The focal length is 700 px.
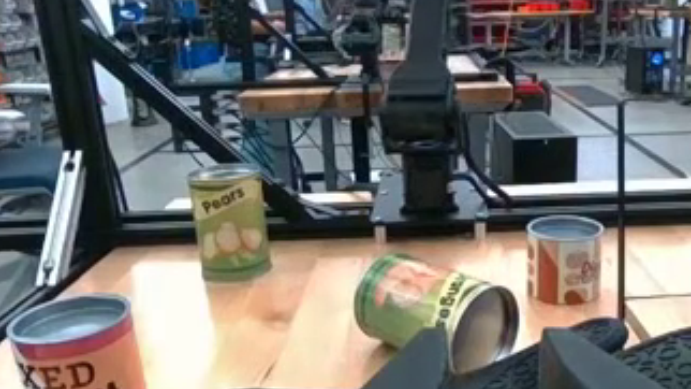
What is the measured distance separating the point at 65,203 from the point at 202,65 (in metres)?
1.641

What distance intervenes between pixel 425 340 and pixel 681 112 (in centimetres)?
507.5

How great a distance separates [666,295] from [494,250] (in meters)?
0.194

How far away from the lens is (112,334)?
1.258 ft

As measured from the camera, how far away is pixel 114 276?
71.9cm

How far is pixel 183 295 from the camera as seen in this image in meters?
0.656

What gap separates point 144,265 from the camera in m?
0.747

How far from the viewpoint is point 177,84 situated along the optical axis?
2.059 meters

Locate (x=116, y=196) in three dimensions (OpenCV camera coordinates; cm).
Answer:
(-24.8, 0.5, 81.3)

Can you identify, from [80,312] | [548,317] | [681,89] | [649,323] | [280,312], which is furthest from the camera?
[681,89]

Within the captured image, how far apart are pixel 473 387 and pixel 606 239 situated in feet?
1.139

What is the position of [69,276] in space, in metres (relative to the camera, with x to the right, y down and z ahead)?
(-0.269, 0.083, 0.727)

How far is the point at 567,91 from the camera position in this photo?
4654 millimetres

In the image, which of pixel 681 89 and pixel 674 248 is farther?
pixel 681 89

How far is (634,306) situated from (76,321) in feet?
1.223

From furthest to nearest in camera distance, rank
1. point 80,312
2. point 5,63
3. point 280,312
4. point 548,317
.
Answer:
point 5,63
point 280,312
point 548,317
point 80,312

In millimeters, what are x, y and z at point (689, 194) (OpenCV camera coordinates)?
(403, -1, 776)

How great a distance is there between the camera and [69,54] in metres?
0.747

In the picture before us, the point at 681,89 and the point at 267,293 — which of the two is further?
the point at 681,89

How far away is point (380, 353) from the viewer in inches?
19.82

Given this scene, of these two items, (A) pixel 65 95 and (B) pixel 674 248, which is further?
(A) pixel 65 95

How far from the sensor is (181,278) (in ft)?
2.277

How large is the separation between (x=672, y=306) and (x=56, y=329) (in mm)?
403
